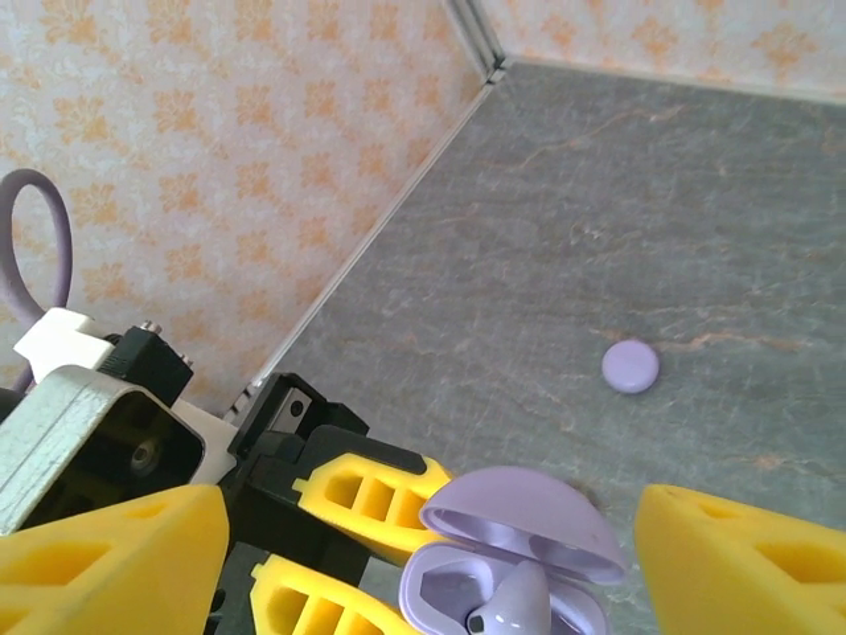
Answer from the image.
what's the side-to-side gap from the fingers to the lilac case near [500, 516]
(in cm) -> Right: 1.5 cm.
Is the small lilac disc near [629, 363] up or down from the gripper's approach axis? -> Down.
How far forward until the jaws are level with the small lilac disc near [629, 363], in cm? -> 33.1 cm.
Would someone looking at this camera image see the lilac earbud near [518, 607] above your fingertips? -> No.
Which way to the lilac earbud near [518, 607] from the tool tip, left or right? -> Right.
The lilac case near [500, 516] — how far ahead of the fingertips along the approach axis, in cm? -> 1.4 cm.
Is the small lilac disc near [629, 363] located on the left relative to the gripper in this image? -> No.
